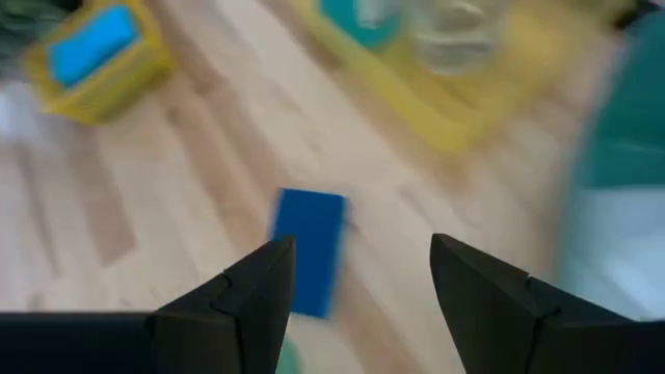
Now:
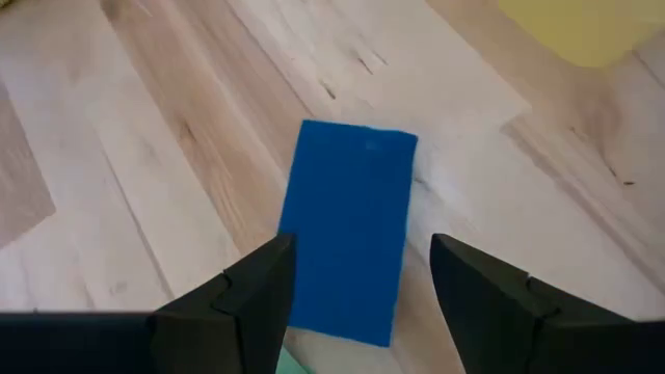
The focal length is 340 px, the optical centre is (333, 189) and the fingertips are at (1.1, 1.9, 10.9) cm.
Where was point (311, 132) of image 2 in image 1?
[288, 196]
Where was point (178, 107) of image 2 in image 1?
[212, 183]
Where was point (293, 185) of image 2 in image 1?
[277, 228]
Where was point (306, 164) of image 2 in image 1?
[284, 215]
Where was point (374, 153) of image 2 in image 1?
[321, 208]
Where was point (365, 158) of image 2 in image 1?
[316, 211]
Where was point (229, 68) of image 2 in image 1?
[241, 155]
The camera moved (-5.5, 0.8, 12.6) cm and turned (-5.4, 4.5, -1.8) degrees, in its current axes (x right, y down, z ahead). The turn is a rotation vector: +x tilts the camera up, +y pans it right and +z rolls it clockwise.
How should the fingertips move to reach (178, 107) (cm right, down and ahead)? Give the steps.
In image 1: (212, 183)
Lens distortion: small
Corrected for the turn = (212, 183) rotated by (5.4, -4.5, 1.8) degrees = (181, 146)
Parallax in y = 146 − 107 = 39 px
Pixels from centre = 146 − 189 = -43 px
Depth = (focal length × move down − pixels from centre × move ahead) ÷ parallax = (340 × 0.8 − (-43) × 12.6) ÷ 39 = (272 − (-541.8)) ÷ 39 = 813.8 ÷ 39 = 20.9 cm
Right of the camera = (x − centre x) × depth ÷ focal length = (178 − 333) × 20.9 ÷ 340 = -9.5 cm
Down from the camera = (y − centre y) × depth ÷ focal length = (107 − 189) × 20.9 ÷ 340 = -5.0 cm
Offset = (right, down, depth) − fingertips = (-9.5, -5.0, 20.9) − (1.1, 1.9, 10.9) = (-10.6, -6.9, 10.0) cm
If I closed now, would that point be between the fingertips? no
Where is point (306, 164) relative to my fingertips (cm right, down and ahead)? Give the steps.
In image 1: (284, 215)
Lens distortion: small
Corrected for the turn = (284, 215) rotated by (5.4, -4.5, 1.8) degrees = (256, 181)
Parallax in x = 256 − 306 = -50 px
Pixels from centre = 256 − 333 = -77 px
Depth = (focal length × move right − pixels from centre × move ahead) ÷ parallax = (340 × (-5.5) − (-77) × 12.6) ÷ (-50) = (-1870 − (-970.2)) ÷ (-50) = -899.8 ÷ (-50) = 18.0 cm
Right of the camera = (x − centre x) × depth ÷ focal length = (306 − 333) × 18.0 ÷ 340 = -1.4 cm
Down from the camera = (y − centre y) × depth ÷ focal length = (164 − 189) × 18.0 ÷ 340 = -1.3 cm
Offset = (right, down, depth) − fingertips = (-1.4, -1.3, 18.0) − (1.1, 1.9, 10.9) = (-2.5, -3.2, 7.1) cm
If I closed now, would that point be between the fingertips? no
